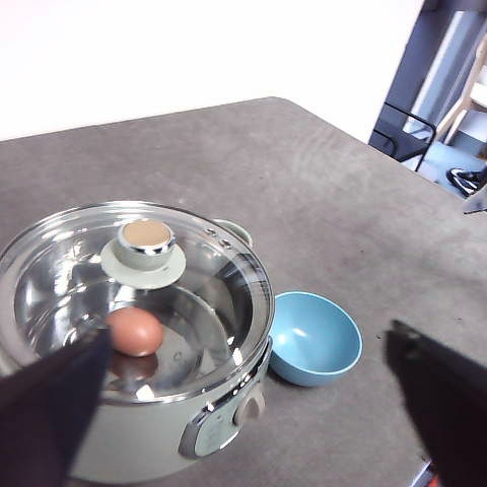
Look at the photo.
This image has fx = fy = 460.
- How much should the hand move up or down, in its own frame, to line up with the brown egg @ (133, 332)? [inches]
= down: 6.3
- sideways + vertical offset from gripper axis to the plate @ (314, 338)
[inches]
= right: 3.0, then down: 9.1
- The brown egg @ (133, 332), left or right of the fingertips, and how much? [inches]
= left: 4.4
